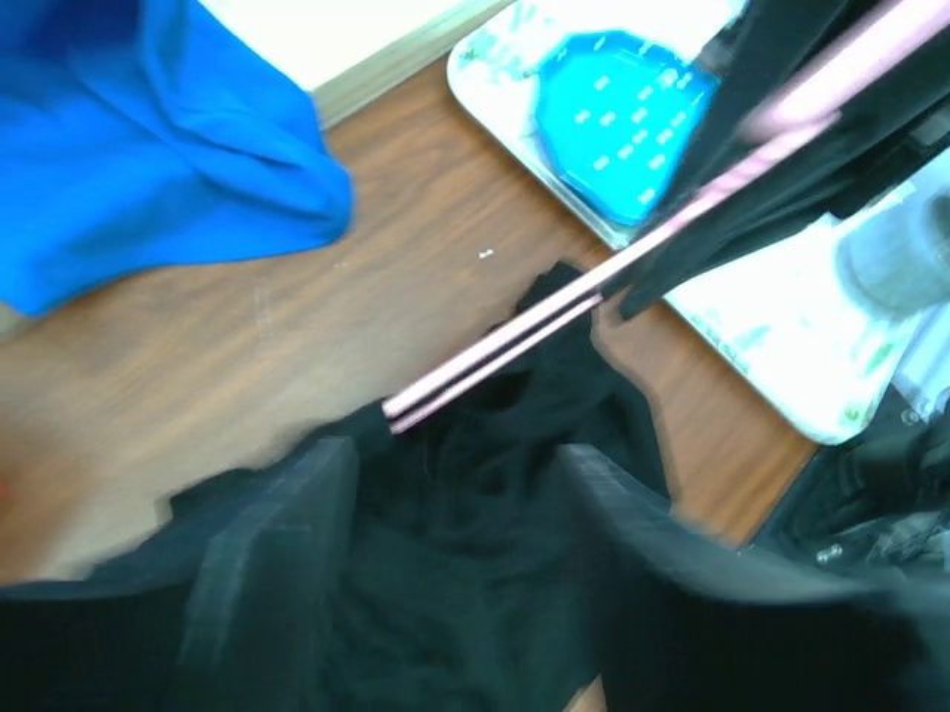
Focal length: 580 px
fingertip distance (the blue plate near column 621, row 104): 43 cm.
Euclidean distance to the fabric near column 159, row 147 from fingertips: 27 cm.
